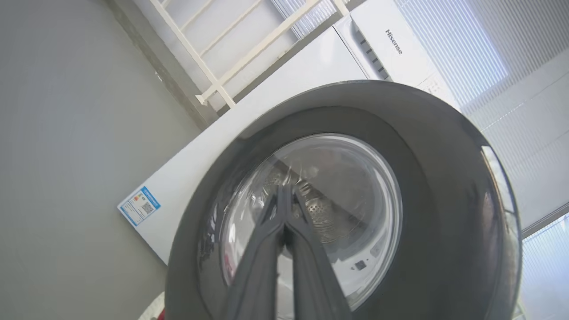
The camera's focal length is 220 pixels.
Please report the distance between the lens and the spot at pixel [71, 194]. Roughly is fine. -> 501 millimeters
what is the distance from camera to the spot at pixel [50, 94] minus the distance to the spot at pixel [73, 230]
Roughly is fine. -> 142 millimeters
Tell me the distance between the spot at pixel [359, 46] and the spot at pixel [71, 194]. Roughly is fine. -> 748 millimeters
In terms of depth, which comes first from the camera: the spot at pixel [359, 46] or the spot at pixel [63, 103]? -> the spot at pixel [359, 46]
